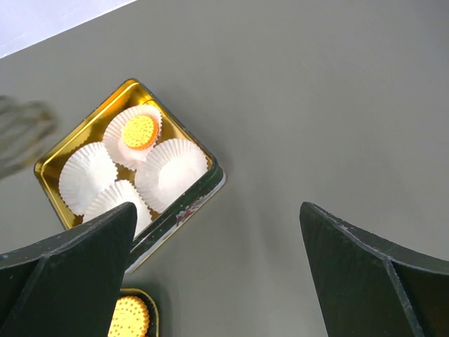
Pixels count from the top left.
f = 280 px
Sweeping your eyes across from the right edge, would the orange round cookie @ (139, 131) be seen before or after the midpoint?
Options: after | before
after
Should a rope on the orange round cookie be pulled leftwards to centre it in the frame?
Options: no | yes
no
